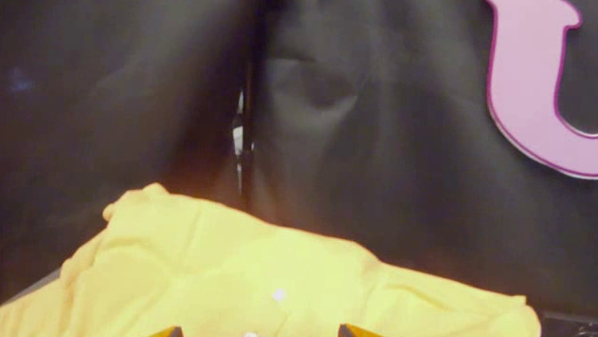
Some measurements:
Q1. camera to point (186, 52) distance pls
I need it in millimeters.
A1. The depth is 343 millimeters.

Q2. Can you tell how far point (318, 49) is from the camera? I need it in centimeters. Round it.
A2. It's roughly 43 centimeters from the lens.

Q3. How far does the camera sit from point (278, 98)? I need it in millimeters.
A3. About 468 millimeters.

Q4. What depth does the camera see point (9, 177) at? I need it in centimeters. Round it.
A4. Point (9, 177) sits about 22 centimeters away.

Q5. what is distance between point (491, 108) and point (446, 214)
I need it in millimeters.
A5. 196 millimeters

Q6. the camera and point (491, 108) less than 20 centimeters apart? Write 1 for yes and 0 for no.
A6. 0

